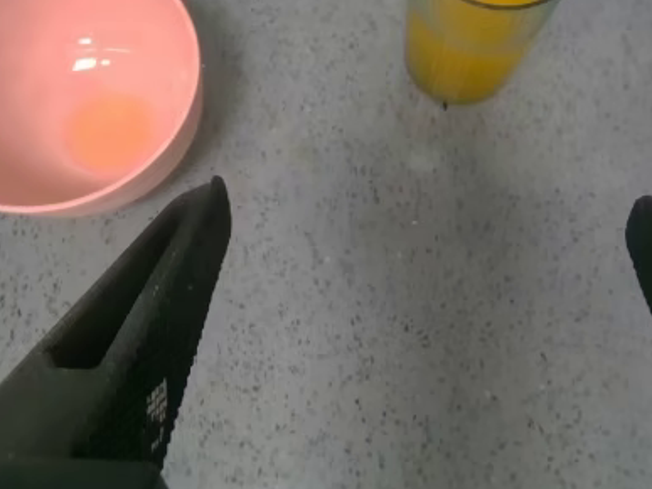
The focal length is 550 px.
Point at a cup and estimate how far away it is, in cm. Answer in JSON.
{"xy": [492, 7], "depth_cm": 25.2}
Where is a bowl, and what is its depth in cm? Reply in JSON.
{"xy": [46, 75], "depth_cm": 32.1}
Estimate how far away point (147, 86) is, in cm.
33.0
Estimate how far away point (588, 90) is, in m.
0.360
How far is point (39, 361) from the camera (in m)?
0.076
